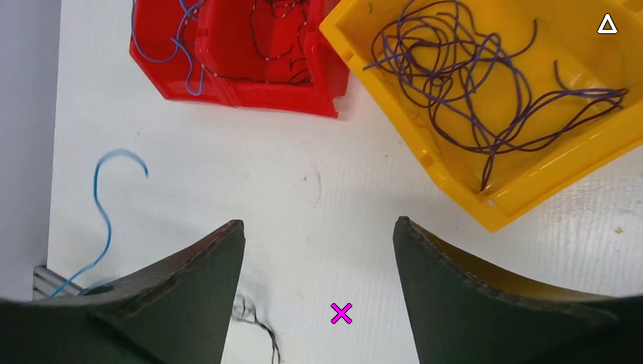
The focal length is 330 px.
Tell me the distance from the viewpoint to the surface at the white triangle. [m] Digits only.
0.162
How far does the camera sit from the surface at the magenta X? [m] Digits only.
0.309
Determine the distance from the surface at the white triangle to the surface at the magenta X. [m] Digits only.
0.279
